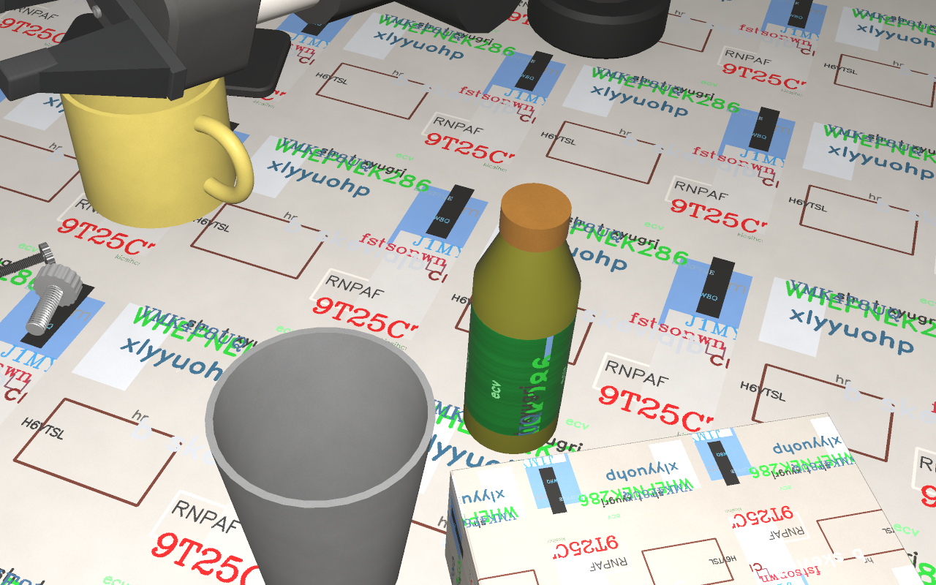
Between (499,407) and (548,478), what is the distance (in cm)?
7.3

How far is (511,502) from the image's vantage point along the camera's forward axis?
453mm

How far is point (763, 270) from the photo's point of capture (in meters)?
0.657

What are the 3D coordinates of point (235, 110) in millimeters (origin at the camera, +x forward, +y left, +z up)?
(741, 155, 122)

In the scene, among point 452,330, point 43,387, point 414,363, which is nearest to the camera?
point 414,363

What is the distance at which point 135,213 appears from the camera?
64.7cm

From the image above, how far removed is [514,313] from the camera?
1.584 feet

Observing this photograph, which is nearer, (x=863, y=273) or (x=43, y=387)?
(x=43, y=387)

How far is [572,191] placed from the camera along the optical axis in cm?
69.8

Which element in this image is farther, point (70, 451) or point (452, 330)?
point (452, 330)

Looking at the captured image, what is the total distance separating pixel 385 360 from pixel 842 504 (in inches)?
7.82

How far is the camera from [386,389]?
46.3 centimetres

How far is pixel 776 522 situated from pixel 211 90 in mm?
379

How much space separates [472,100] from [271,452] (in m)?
0.357

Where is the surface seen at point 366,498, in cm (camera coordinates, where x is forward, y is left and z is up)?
(39.9, 3.6, -7.4)

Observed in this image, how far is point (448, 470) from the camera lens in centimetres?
54.4

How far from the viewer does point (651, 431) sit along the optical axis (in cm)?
56.7
